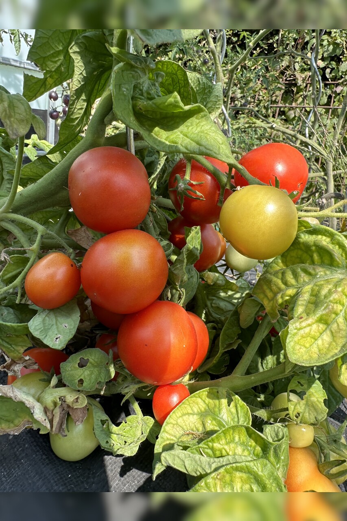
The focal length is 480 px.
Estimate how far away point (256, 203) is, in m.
0.314
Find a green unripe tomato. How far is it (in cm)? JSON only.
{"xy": [76, 438], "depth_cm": 38.7}
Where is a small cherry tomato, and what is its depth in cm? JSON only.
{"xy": [52, 281], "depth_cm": 35.5}
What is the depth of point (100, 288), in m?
0.344
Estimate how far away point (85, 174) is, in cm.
33.8
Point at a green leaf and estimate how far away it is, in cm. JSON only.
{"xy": [85, 83], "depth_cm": 35.9}
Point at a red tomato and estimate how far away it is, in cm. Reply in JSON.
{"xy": [109, 189], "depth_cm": 33.4}
